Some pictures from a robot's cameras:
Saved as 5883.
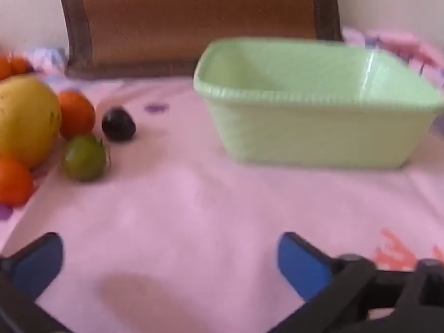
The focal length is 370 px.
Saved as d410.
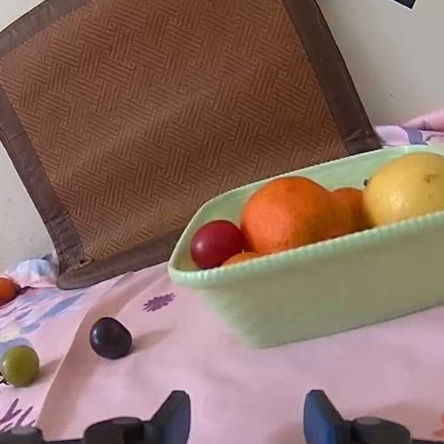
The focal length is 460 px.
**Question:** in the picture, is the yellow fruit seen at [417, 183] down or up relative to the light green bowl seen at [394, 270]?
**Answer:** Up.

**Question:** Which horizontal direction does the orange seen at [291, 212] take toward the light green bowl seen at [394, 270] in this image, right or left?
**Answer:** Right.

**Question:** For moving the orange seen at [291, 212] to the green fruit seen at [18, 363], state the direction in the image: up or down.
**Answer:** Down.

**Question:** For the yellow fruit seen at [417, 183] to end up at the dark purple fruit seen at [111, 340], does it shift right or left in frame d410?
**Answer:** Left.

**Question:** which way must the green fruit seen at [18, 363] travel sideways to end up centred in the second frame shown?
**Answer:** Right.

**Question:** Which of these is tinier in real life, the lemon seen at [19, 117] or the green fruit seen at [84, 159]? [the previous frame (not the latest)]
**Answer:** The green fruit.

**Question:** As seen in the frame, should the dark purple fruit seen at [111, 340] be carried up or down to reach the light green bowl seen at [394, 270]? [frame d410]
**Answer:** Up.

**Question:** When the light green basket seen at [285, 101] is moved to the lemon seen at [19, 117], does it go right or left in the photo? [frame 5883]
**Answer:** Left.

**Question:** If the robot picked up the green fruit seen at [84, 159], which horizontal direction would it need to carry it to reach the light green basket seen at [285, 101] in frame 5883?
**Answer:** Right.

